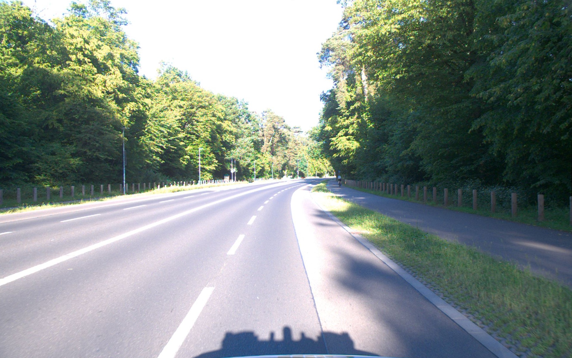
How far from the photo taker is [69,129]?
36.5 meters

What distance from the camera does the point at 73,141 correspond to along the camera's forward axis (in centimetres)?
3931

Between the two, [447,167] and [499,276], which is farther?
[447,167]

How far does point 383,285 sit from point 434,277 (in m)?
0.99

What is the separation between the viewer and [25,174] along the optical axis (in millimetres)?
31017

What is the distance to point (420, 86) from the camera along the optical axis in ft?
84.8

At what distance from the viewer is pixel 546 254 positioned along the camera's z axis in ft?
30.8

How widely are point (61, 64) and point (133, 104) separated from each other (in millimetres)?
6985

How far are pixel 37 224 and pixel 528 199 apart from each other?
17.4 meters

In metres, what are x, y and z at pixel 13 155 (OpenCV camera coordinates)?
(-17.25, -1.23, 29.91)

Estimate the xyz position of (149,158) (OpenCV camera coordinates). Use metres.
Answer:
(-13.70, -1.60, 46.71)

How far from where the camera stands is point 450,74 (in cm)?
2289

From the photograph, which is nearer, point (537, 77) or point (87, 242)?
point (87, 242)

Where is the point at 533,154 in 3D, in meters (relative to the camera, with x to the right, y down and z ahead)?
(8.17, -0.71, 16.20)

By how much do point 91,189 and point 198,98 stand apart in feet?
142

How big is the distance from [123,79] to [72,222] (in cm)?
2589

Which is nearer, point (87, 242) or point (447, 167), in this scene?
point (87, 242)

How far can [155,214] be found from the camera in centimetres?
1881

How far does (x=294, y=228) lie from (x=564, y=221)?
307 inches

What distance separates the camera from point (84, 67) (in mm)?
37059

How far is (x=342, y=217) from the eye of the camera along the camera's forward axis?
18.6 metres

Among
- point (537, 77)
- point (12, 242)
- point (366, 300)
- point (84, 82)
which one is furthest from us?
point (84, 82)

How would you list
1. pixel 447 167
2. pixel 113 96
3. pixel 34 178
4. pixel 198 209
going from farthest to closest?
pixel 113 96 → pixel 34 178 → pixel 447 167 → pixel 198 209
